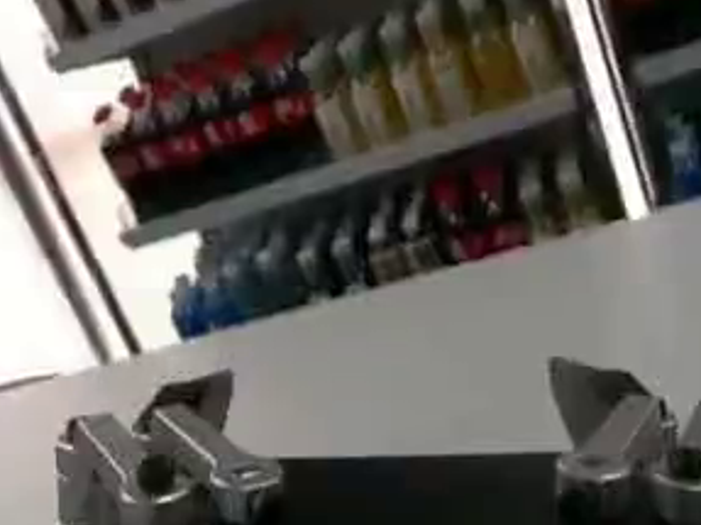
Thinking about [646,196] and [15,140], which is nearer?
[646,196]

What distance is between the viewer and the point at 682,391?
0.403 metres

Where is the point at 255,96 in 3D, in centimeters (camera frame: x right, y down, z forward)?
(-17.0, -29.8, 144.3)

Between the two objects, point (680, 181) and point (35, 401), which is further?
point (680, 181)

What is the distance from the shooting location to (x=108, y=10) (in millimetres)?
1477

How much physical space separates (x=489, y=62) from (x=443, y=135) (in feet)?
0.469

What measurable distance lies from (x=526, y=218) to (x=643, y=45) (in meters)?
0.345

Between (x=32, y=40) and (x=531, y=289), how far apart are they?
6.473 feet

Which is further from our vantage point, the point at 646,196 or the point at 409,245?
the point at 409,245

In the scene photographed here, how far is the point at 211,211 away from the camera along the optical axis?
150.2 centimetres

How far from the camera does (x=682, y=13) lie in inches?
49.28

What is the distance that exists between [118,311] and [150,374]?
2.946ft

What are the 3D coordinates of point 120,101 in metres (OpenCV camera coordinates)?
(-0.447, -0.315, 1.575)

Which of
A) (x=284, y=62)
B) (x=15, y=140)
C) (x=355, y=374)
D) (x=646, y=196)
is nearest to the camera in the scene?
(x=355, y=374)

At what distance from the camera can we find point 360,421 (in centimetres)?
49.8

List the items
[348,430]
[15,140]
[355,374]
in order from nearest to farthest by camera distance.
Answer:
[348,430] → [355,374] → [15,140]

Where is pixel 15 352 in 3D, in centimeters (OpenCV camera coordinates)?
(-107.0, 28.6, 264.0)

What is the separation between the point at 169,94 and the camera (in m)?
1.504

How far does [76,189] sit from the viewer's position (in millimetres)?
2317

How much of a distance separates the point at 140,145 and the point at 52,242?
0.998 metres

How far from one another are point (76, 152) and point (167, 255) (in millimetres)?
379

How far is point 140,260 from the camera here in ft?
7.742

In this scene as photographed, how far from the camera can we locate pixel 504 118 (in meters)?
1.318
